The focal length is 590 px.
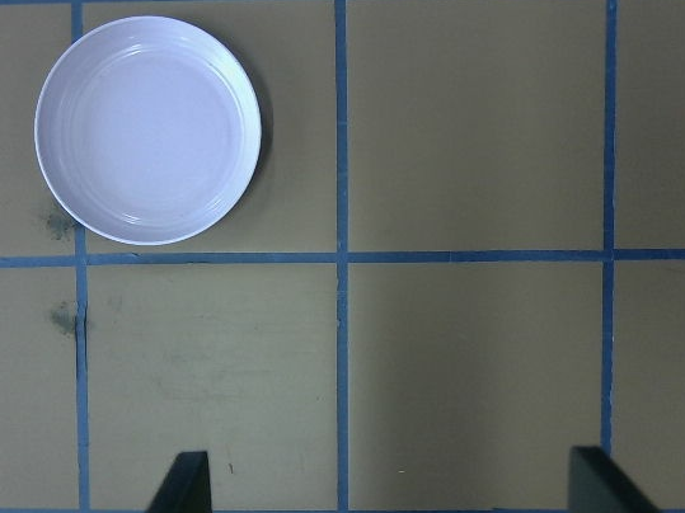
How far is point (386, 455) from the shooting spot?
1.773ft

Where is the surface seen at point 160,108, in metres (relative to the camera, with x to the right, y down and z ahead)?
(-0.164, -0.134, 0.529)

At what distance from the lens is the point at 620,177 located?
20.72 inches

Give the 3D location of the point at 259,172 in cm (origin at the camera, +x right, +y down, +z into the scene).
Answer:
(-7.5, -7.7, 53.2)

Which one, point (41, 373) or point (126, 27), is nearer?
point (126, 27)

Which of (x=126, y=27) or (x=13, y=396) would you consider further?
(x=13, y=396)

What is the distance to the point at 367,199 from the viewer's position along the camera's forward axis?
20.93 inches

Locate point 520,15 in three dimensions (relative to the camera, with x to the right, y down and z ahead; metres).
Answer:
(0.159, -0.216, 0.522)

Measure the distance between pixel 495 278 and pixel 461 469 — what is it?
0.580 ft

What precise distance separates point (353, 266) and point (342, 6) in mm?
234

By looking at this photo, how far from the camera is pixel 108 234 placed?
51.3 cm

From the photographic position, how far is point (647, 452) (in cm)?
53.6

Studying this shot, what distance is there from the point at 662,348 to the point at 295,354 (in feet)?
1.091

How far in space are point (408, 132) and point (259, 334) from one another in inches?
8.97

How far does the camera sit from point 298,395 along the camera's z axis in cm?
54.0

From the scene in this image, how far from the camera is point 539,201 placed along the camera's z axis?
1.735 ft

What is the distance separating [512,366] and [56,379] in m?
0.419

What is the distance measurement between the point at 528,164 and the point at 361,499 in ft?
1.119

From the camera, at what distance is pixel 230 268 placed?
537mm

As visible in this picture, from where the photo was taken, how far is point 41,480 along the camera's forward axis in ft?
1.797

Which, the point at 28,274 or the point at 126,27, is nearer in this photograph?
the point at 126,27
